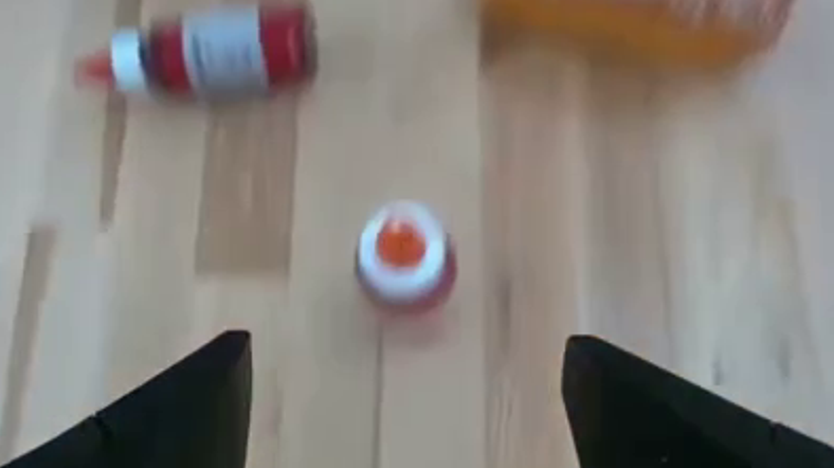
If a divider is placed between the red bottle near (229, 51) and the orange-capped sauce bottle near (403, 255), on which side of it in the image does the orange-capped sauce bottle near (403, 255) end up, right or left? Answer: right
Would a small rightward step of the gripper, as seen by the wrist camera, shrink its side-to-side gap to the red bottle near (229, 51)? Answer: no
